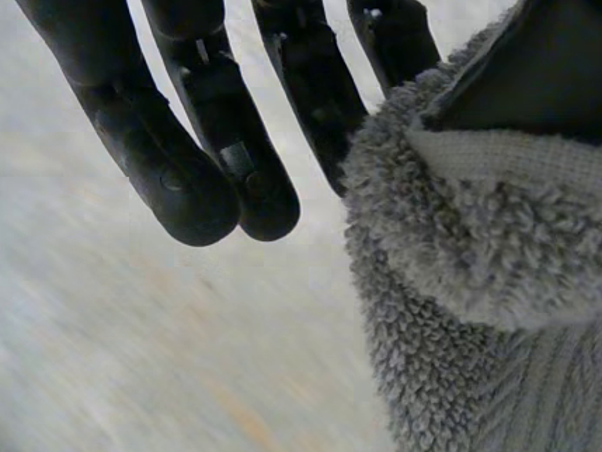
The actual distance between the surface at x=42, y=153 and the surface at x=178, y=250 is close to 0.24 meters.
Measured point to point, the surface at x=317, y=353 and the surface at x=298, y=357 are 0.02 meters apart.
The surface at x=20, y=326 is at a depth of 0.67 meters.
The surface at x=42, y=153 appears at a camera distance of 0.74 meters.
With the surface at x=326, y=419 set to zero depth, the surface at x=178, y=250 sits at 0.10 meters.
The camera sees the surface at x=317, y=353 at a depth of 0.56 meters.
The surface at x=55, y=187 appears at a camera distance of 0.71 meters.
